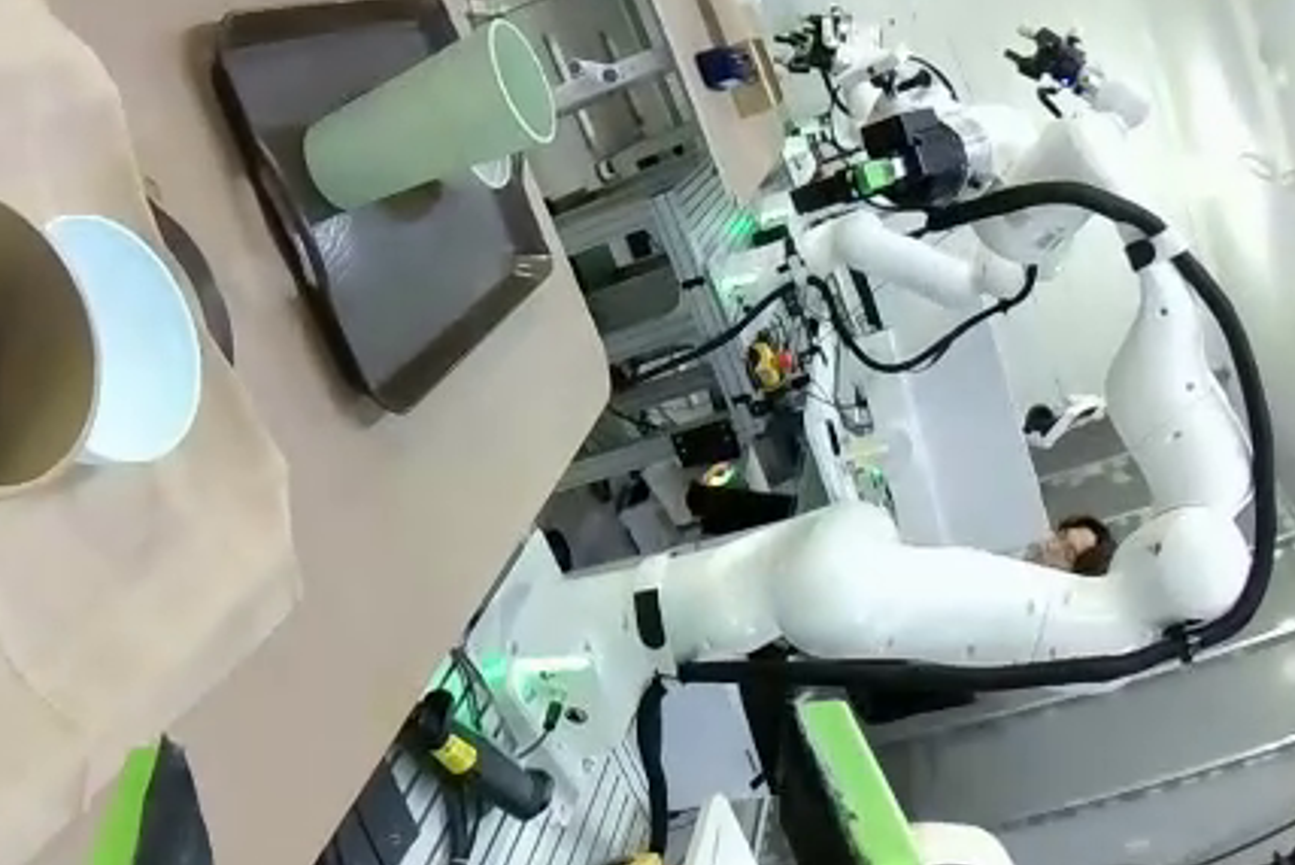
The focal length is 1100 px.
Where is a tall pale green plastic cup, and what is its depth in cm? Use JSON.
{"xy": [471, 104], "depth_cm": 67.3}
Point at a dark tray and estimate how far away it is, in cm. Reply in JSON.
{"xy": [410, 277], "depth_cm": 82.5}
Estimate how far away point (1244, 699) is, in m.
3.07
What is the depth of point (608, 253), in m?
2.99
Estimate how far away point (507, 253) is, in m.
1.00
